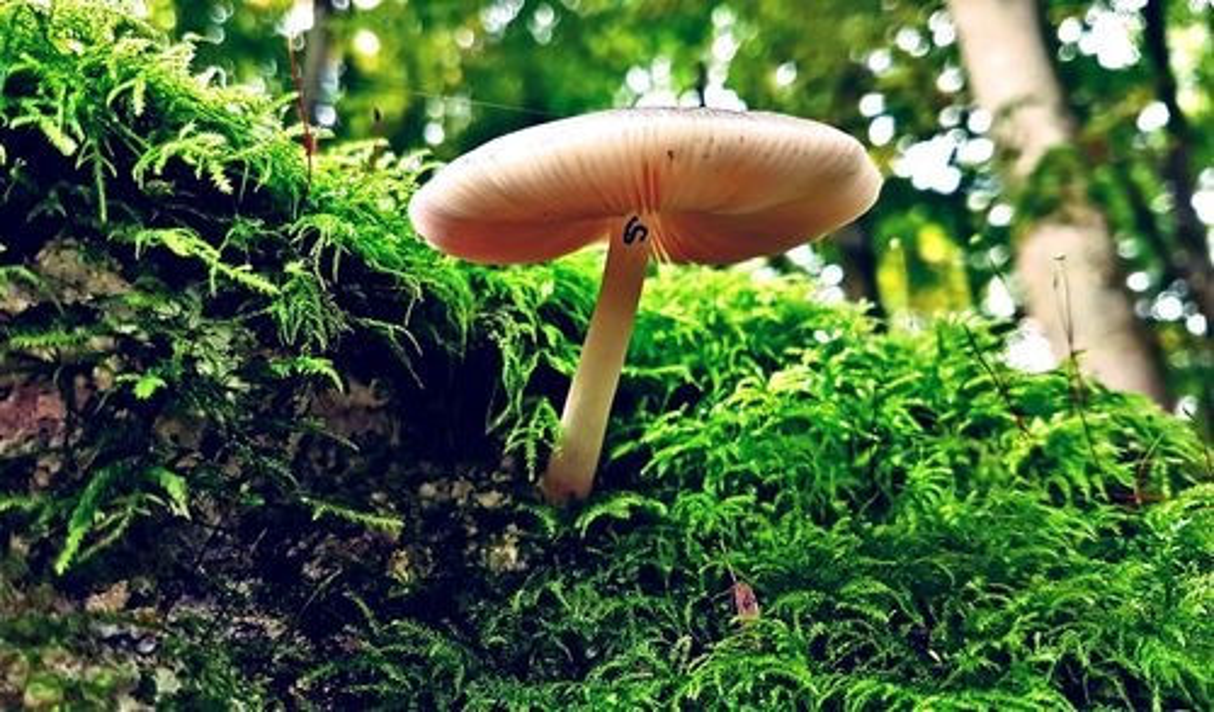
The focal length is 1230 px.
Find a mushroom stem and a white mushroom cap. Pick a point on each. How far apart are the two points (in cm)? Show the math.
Mushroom stem: pixel (598, 368), depth ≈ 21.9 cm
White mushroom cap: pixel (654, 183), depth ≈ 20.4 cm
Offset in the image plane ≈ 3.2 cm
Depth offset = 21.9 - 20.4 = 1.5 cm
Straight-line distance = sqrt(offset in the image plane^2 + depth offset^2) = sqrt(3.2^2 + 1.5^2) = 3.5 cm
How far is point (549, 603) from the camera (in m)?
0.210
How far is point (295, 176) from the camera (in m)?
0.220
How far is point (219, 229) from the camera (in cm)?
20.8
